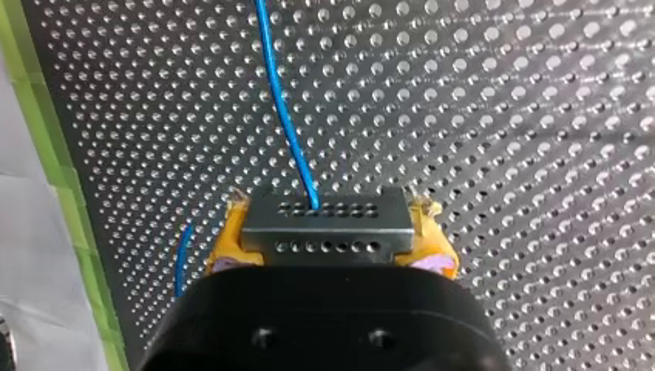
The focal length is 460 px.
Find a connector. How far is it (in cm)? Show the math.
Location: (325, 217)
Edges: (241, 227), (411, 225)
Apparent span = sqrt((411 - 241)^2 + (227 - 225)^2) = 170 px
Physical span ≈ 4.2 cm
Distance from the camera = focal length * physical span / apparent span = 460 * 4.2 / 170 = 11.4 cm
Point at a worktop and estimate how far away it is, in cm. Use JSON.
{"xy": [501, 116], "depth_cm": 33.6}
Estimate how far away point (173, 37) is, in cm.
40.6
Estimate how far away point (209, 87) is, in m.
0.413
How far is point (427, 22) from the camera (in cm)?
32.9
